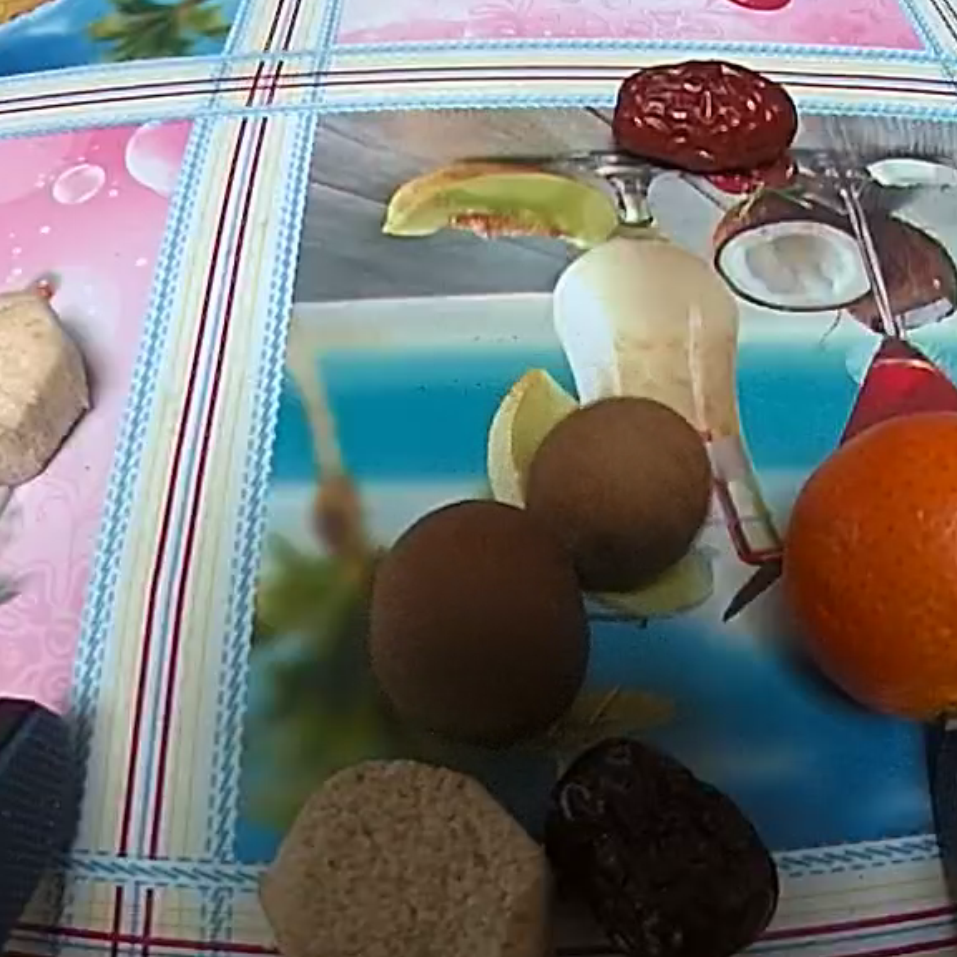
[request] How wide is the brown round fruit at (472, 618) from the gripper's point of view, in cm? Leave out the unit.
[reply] 2.2
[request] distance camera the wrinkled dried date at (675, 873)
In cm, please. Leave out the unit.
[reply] 9.3
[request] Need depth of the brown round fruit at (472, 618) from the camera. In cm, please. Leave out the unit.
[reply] 10.1
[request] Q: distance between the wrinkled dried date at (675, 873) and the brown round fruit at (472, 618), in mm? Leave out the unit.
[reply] 33
